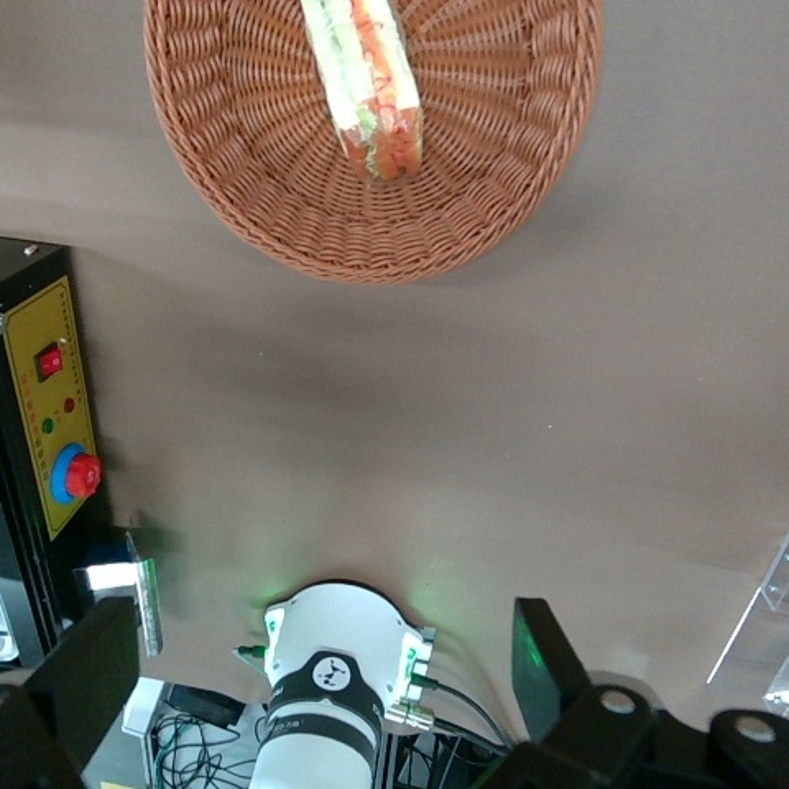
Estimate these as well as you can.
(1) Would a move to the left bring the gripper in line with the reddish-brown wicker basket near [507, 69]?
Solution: Nope.
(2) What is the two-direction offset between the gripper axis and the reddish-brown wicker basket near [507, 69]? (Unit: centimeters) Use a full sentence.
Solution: The alignment correction needed for the reddish-brown wicker basket near [507, 69] in the gripper's frame is 10.3 centimeters to the right and 23.3 centimeters up.
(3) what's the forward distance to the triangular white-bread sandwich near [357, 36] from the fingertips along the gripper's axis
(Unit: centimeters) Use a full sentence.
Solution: Looking down the gripper's axis, the fingertips are behind the triangular white-bread sandwich near [357, 36] by 24.6 centimeters.
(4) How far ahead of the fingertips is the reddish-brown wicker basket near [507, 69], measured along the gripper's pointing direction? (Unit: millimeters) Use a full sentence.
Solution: Measured along the approach axis, the fingertips are short of the reddish-brown wicker basket near [507, 69] by 316 millimeters.
